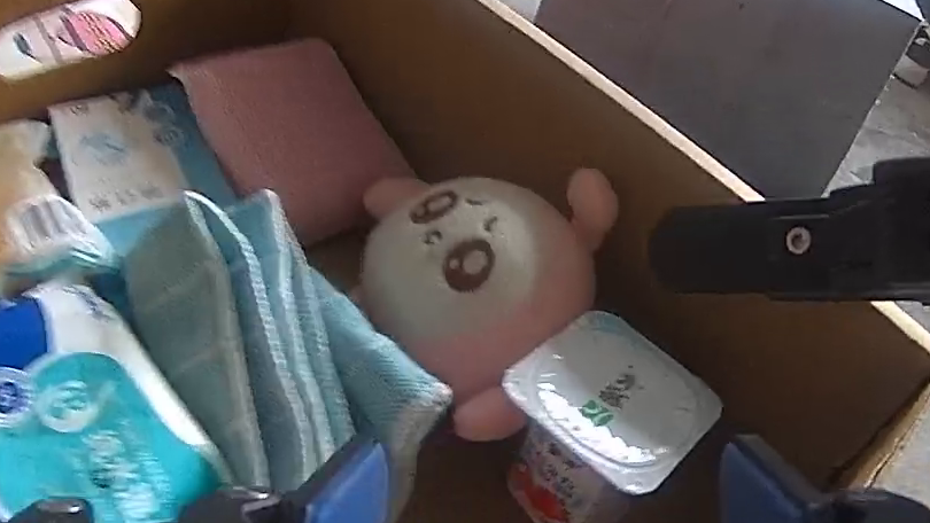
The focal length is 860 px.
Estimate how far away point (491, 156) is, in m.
0.385
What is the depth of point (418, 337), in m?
0.304
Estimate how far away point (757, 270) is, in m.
0.162
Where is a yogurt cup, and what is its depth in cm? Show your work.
Pixel: (612, 405)
Endpoints: (515, 496), (660, 351)
Span in pixels = √((660 − 515)² + (496 − 351)²) = 205 px
Actual span ≈ 7.3 cm
Distance = focal length × actual span ÷ span in pixels = 860 × 7.3 ÷ 205 = 30.6 cm
